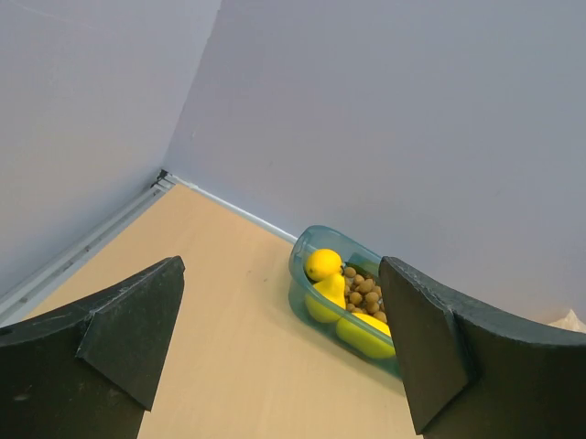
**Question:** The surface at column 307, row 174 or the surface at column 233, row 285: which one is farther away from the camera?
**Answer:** surface at column 307, row 174

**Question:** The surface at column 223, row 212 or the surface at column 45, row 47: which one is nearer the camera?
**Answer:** surface at column 45, row 47

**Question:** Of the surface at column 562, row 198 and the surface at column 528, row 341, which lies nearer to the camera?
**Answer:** surface at column 528, row 341

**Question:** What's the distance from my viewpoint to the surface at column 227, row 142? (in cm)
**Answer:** 74.6

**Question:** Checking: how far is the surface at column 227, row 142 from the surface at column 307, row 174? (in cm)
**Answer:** 17.9

